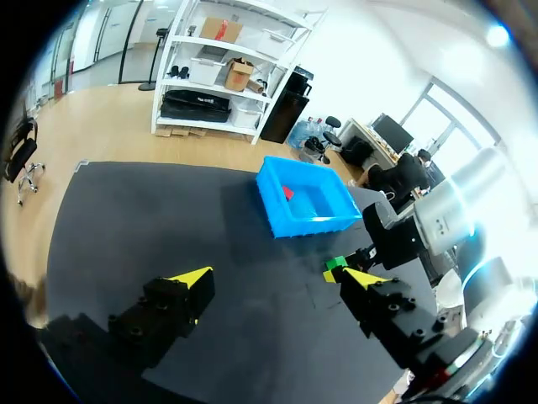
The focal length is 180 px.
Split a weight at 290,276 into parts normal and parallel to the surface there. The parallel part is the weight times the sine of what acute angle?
0°

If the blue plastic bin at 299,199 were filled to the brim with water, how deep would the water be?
0.07 m

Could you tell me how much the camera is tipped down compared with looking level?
43°

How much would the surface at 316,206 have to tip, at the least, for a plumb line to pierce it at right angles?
1°

